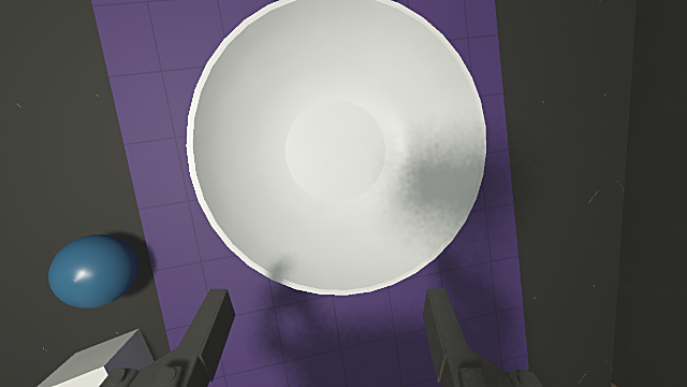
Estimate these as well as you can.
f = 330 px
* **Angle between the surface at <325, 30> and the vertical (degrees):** 36
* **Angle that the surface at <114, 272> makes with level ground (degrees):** 52
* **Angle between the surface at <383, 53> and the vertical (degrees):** 40
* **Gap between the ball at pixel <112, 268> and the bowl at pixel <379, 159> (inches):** 2.5
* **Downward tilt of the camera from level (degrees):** 80
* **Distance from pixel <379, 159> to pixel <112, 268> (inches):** 7.0
